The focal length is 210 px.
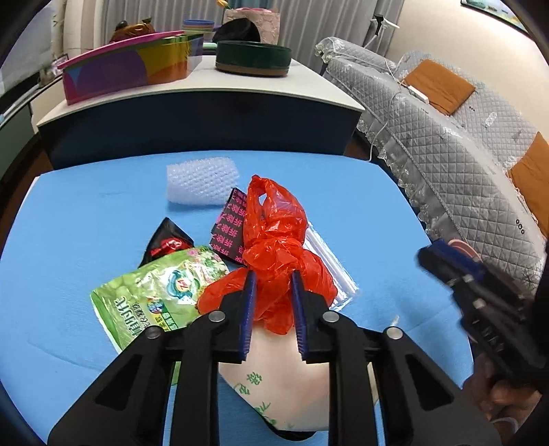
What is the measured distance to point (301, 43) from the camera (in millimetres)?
1454

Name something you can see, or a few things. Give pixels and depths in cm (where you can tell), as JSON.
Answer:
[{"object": "green snack packet", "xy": [154, 292], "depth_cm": 13.8}, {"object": "clear zip bag", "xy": [329, 261]}, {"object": "blue table", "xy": [86, 223]}, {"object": "colourful box", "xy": [130, 69], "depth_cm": 19.0}, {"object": "black wrapper", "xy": [166, 242], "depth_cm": 17.6}, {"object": "grey quilted sofa", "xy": [446, 154], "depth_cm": 54.5}]

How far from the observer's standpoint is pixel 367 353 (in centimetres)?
6.2

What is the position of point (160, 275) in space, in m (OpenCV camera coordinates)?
(-0.090, 0.040, 0.144)

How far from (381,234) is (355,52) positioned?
170.5 centimetres

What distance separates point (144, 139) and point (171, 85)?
9.2 cm

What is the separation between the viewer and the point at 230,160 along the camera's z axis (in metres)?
0.25

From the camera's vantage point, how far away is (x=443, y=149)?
55.3cm

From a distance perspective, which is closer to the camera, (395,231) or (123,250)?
(123,250)

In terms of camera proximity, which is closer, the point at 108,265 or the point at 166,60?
the point at 108,265

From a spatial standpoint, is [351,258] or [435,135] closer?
[351,258]

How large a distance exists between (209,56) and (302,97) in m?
0.37

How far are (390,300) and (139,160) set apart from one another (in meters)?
0.39

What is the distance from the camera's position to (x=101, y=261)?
16.3 cm

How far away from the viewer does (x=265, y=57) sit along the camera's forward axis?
0.890 feet

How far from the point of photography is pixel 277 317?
0.414 feet

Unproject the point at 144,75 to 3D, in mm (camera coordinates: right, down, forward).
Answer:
(-191, -218, 208)

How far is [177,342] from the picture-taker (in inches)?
2.58
